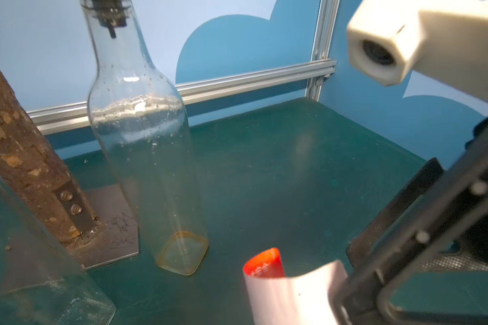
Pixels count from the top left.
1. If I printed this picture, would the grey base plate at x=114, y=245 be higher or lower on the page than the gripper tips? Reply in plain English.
The grey base plate at x=114, y=245 is higher in the picture.
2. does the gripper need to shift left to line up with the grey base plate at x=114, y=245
yes
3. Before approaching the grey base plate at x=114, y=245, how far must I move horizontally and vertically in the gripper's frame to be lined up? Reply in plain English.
The alignment correction needed for the grey base plate at x=114, y=245 in the gripper frame is 19.2cm to the left and 9.6cm down.
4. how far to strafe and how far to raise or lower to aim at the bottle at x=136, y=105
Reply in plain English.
Before approaching the bottle at x=136, y=105, the arm must first move 8.4cm to the left and 6.9cm up.
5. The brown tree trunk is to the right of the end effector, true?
no
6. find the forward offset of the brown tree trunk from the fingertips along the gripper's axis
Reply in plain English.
Along the tool axis, the brown tree trunk sits beyond the tool tip by 12.9cm.
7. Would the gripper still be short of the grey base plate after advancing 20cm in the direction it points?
no
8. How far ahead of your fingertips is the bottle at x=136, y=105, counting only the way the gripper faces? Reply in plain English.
For the fingertips to be even with the bottle at x=136, y=105, the arm must advance 9.0cm.
